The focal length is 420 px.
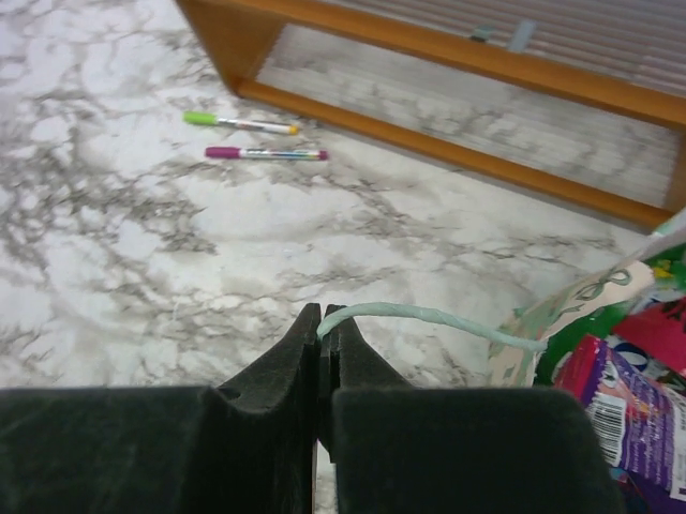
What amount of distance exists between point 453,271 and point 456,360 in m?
0.09

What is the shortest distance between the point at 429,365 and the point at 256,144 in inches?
12.18

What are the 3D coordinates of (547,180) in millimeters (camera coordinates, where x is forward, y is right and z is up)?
(412, 198, 77)

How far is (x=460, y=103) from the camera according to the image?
469 millimetres

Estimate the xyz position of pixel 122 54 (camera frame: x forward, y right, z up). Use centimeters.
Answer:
(55.0, -29.3, 27.0)

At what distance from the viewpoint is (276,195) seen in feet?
1.53

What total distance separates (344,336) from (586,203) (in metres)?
0.38

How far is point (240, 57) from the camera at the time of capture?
0.47 meters

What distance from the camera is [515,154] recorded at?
1.459ft

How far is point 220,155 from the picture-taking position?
0.48 metres

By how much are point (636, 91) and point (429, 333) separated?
0.25 meters

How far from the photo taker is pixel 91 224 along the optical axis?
0.49 m

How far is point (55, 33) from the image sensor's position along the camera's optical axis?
0.57 m

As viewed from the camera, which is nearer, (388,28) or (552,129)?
(388,28)

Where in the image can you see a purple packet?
(628,401)

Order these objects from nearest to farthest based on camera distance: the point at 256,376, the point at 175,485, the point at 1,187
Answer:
the point at 175,485 → the point at 256,376 → the point at 1,187

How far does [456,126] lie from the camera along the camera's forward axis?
462 mm

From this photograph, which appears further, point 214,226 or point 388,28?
point 214,226
